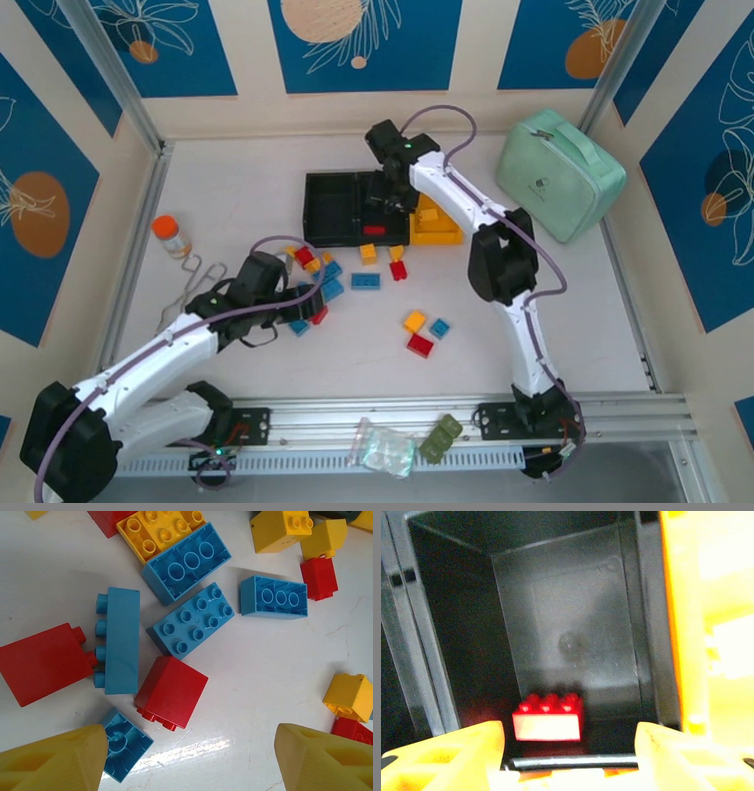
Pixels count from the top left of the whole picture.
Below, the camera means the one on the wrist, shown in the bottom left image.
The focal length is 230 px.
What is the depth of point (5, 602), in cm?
13.9
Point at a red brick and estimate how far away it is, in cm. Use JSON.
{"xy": [172, 692], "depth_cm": 14.9}
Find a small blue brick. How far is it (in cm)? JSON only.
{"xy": [122, 744], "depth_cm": 14.9}
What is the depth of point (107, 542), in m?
0.165
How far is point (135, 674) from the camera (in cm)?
13.9
